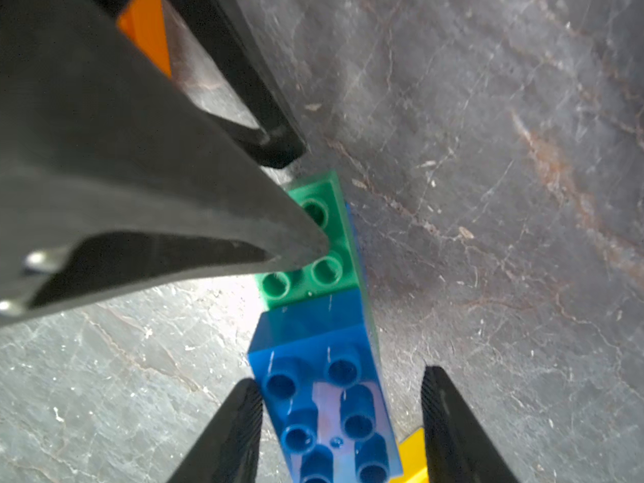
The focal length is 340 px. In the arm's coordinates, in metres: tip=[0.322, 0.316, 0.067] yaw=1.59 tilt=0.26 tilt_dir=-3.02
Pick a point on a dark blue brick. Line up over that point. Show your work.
Dark blue brick: at (325, 421)
Going straight down, the gripper lands at: (336, 405)
Gap right in the picture ≈ -0.003 m
Gap up in the picture ≈ -0.003 m
Picture right, in the arm's axes = (cos(yaw), sin(yaw)) = (cos(1.59), sin(1.59)) = (-0.019, 1.000)
Picture up, in the arm's axes = (-sin(yaw), cos(yaw)) = (-1.000, -0.019)
Move = gap right * picture right + gap up * picture up = -0.003 * (-0.019, 1.000) + (-0.003) * (-1.000, -0.019) = (0.003, -0.003) m
Target = tip + move = (0.322, 0.316) + (0.003, -0.003) = (0.325, 0.313) m
Distance to move = sqrt(0.003^2 + (-0.003)^2) = 0.004 m
Lined up before moving (within 0.02 m)? 0.004 < 0.02, so yes
